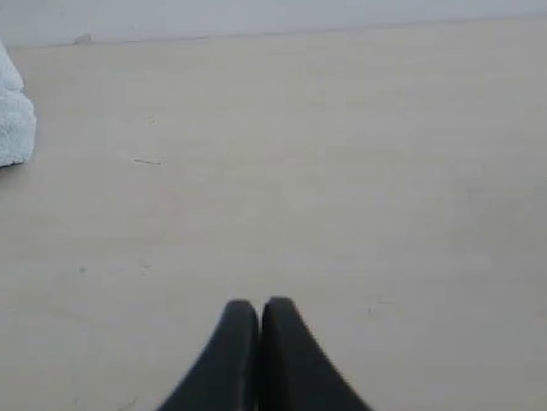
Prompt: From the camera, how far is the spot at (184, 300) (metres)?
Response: 0.362

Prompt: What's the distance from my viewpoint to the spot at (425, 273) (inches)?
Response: 14.4

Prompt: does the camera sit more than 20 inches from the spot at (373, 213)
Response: nope

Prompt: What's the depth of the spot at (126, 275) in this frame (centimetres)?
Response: 38.1

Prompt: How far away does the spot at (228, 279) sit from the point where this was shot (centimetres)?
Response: 37.3

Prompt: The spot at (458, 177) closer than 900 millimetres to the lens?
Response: yep

